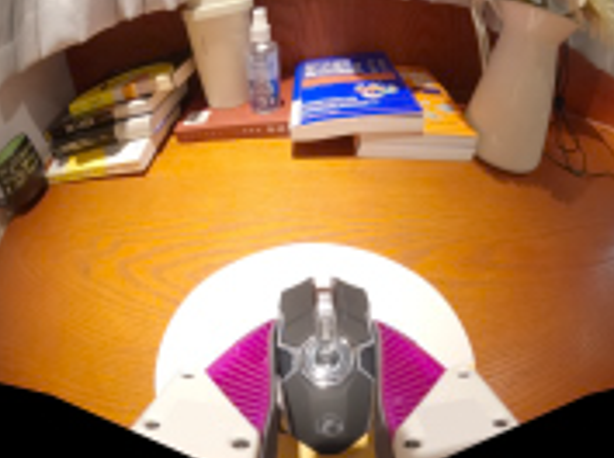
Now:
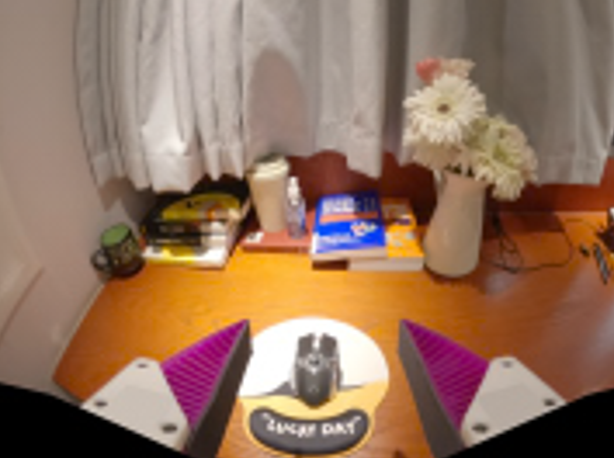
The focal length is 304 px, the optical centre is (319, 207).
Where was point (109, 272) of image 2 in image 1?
[7, 208]
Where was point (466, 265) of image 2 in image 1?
[533, 155]
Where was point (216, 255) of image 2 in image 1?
[136, 150]
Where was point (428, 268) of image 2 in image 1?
[480, 158]
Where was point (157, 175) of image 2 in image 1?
[47, 29]
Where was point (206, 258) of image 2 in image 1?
[121, 158]
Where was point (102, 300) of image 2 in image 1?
[0, 251]
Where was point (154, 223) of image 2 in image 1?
[61, 126]
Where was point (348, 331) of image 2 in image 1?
[378, 266]
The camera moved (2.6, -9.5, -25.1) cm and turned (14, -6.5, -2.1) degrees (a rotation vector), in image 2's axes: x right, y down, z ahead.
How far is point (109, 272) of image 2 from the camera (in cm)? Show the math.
In image 1: (7, 208)
Lens distortion: too large to triangulate
Depth by eye ~ 57.5 cm
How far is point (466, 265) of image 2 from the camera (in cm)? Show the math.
In image 1: (533, 155)
Lens distortion: too large to triangulate
Depth by eye ~ 54.3 cm
